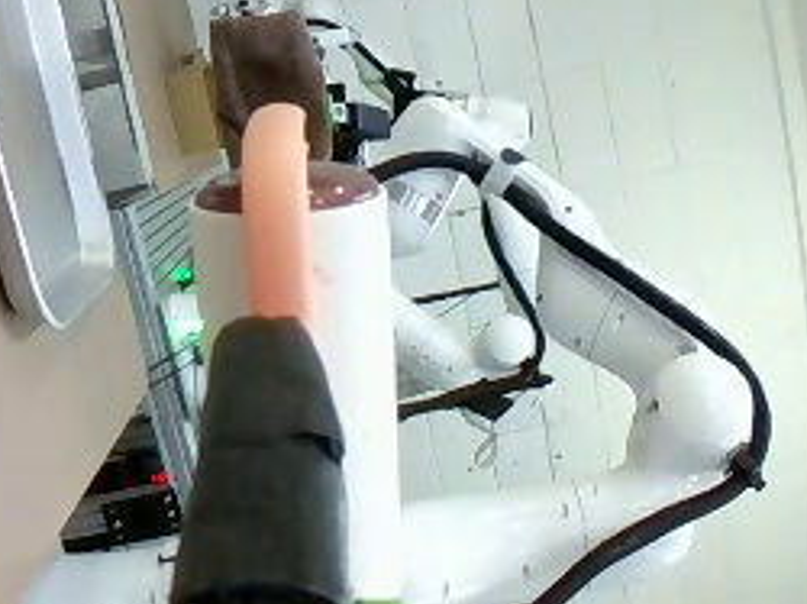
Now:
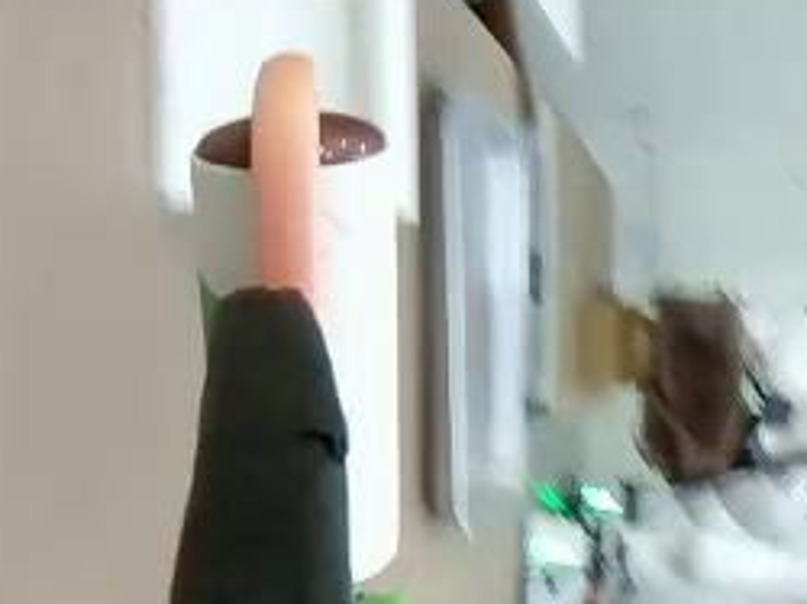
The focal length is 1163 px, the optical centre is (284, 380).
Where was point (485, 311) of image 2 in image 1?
[35, 94]
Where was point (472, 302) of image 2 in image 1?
[14, 86]
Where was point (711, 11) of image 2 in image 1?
out of view
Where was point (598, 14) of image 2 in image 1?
out of view
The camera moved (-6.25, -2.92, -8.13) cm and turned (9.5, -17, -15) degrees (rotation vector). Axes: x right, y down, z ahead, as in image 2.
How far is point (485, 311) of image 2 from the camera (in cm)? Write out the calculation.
Same point in image 1: (35, 94)
Lens distortion: too large to triangulate
Depth ≈ 111.2 cm
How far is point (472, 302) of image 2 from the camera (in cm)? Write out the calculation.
Same point in image 1: (14, 86)
Lens distortion: too large to triangulate
Depth ≈ 105.1 cm
